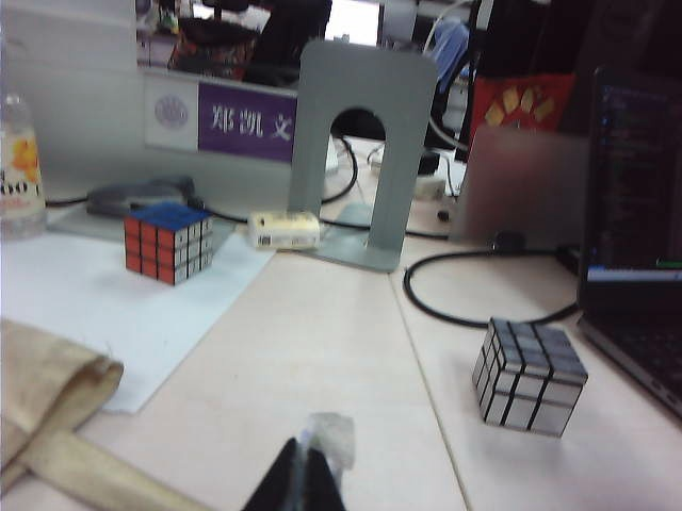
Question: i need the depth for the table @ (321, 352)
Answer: around 39.7cm

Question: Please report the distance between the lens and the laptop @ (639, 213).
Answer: around 49.4cm

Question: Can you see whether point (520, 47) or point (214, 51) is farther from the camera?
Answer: point (214, 51)

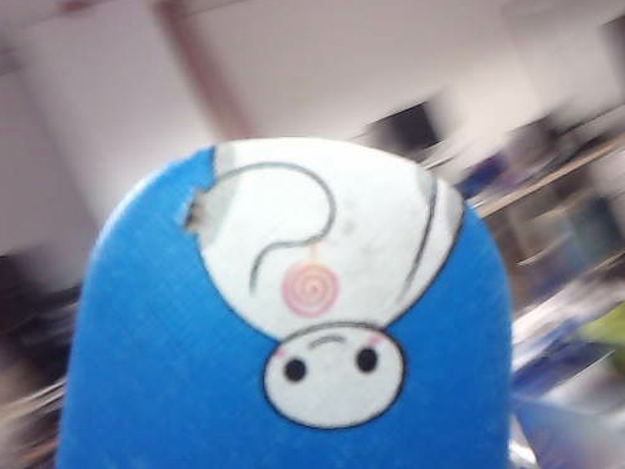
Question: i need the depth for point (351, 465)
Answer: around 7.3cm

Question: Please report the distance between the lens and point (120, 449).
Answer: around 7.3cm

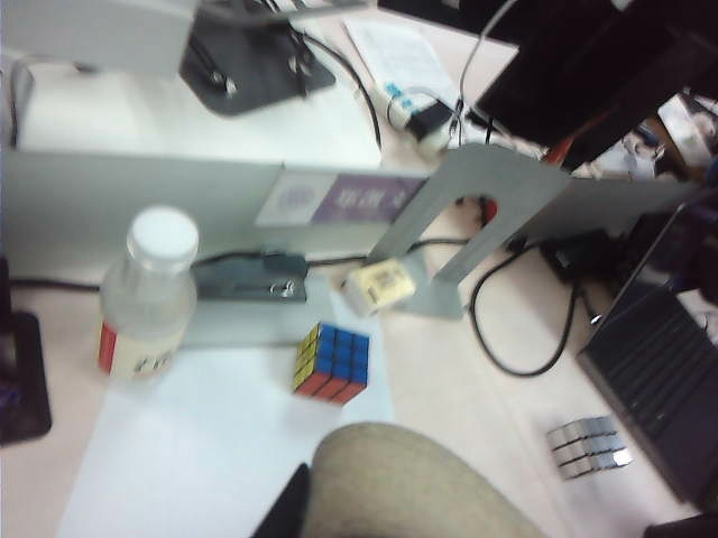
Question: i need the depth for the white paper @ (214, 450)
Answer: around 45.5cm

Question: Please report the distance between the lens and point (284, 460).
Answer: around 47.7cm

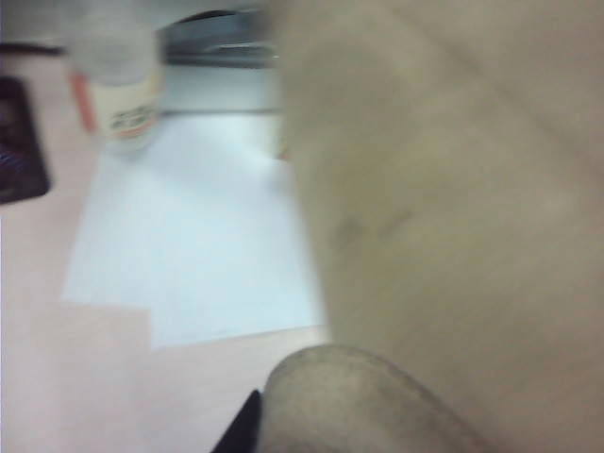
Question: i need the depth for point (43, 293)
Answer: around 34.4cm

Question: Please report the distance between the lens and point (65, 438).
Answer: around 32.1cm

